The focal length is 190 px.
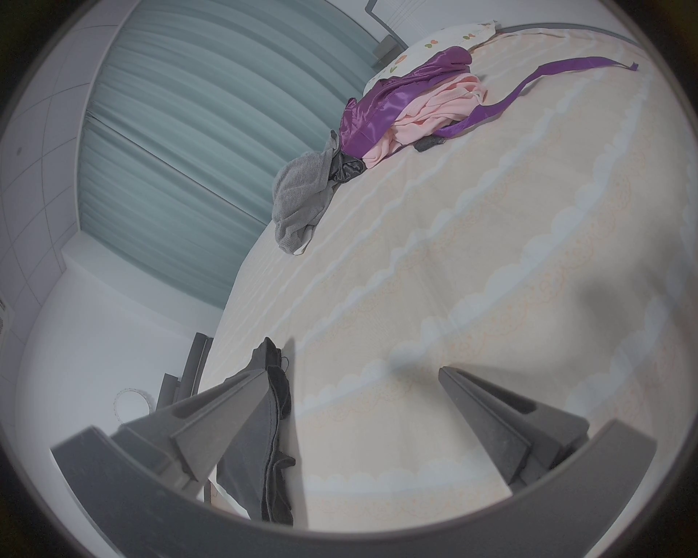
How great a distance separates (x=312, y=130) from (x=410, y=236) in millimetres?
1448

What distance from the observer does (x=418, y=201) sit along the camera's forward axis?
0.586ft

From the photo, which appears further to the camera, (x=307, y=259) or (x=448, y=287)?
(x=307, y=259)

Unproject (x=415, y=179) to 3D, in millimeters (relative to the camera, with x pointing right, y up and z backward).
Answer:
(79, 118, -200)

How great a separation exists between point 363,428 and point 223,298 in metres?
2.72

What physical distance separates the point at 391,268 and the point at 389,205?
0.307 ft

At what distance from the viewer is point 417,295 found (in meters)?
0.14

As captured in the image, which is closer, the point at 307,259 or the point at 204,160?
the point at 307,259

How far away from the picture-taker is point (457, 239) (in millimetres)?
128

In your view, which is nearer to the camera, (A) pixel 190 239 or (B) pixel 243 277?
(B) pixel 243 277

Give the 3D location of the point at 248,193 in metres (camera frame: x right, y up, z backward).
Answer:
(-0.842, 0.726, -1.387)

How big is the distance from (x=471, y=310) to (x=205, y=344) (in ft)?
9.30

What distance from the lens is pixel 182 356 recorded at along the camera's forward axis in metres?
1.95

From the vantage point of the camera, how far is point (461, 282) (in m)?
0.11

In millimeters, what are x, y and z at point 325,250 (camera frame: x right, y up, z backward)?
(-35, 46, -292)

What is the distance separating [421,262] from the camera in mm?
144

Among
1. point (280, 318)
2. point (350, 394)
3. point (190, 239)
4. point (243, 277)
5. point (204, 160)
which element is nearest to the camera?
point (350, 394)

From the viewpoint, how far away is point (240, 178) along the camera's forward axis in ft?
4.24

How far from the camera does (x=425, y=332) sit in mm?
116

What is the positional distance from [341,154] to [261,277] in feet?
1.43

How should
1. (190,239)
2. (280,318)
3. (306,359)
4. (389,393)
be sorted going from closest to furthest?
(389,393)
(306,359)
(280,318)
(190,239)

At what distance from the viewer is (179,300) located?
197.9 centimetres

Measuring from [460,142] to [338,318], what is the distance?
240 mm
